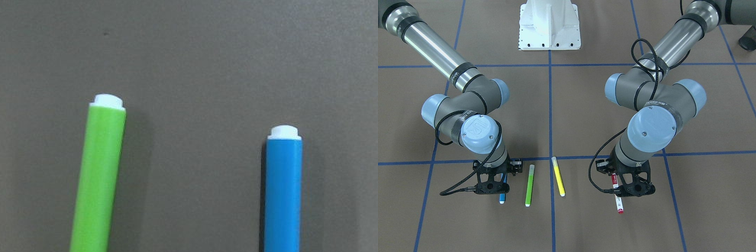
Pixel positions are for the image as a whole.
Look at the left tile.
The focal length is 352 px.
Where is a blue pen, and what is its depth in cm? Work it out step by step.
Pixel: (281, 230)
Opposite edges: (262, 226), (299, 228)
Size in pixels = √((299 − 262)² + (228 − 226)²) = 37 px
True size ≈ 1.6 cm
Depth = focal length × true size ÷ size in pixels = 352 × 1.6 ÷ 37 = 15.2 cm
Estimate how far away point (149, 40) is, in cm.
16.4
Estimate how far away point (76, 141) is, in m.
0.159
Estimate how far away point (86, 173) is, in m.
0.145
